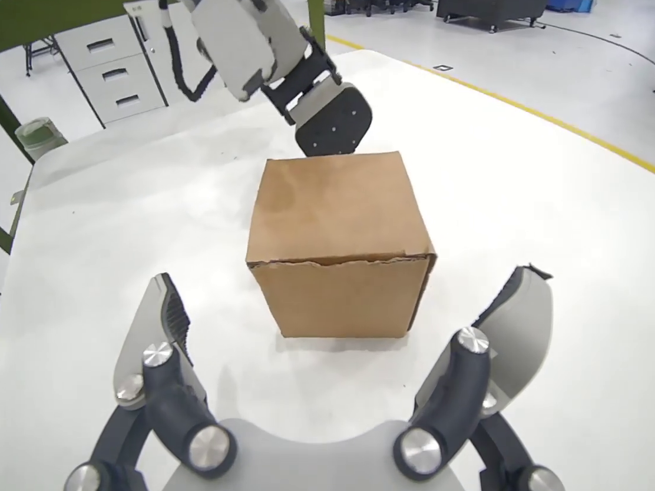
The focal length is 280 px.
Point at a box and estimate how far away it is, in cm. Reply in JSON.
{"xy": [343, 257], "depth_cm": 12.3}
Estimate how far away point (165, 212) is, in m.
0.28
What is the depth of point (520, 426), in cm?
14.0
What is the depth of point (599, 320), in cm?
16.8
